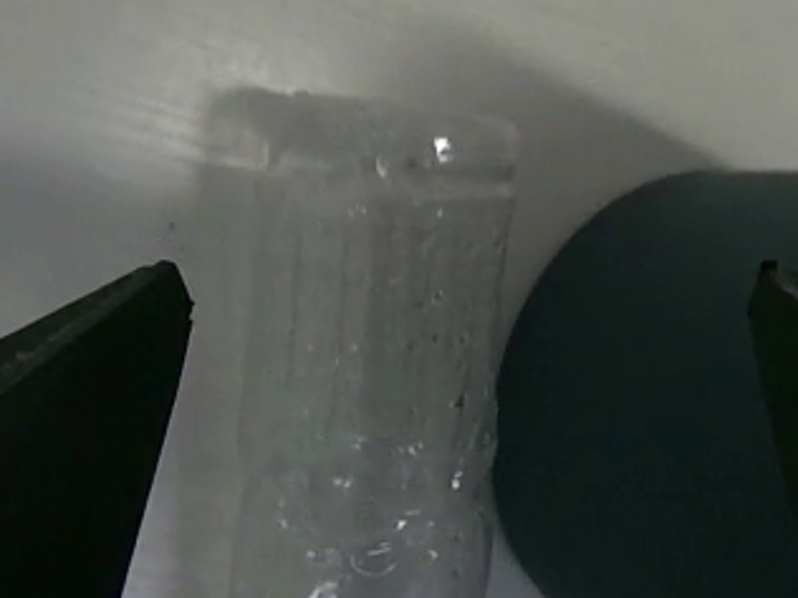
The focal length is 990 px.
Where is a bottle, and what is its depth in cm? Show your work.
Location: (367, 225)
Edges: (241, 428), (493, 428)
Size in the image = 493 - 241 = 252 px
Actual size ≈ 7.2 cm
Distance from the camera = focal length · actual size / size in the image = 990 · 7.2 / 252 = 28.3 cm
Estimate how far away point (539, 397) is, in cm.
27.0
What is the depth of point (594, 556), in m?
0.239
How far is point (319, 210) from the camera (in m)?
0.261
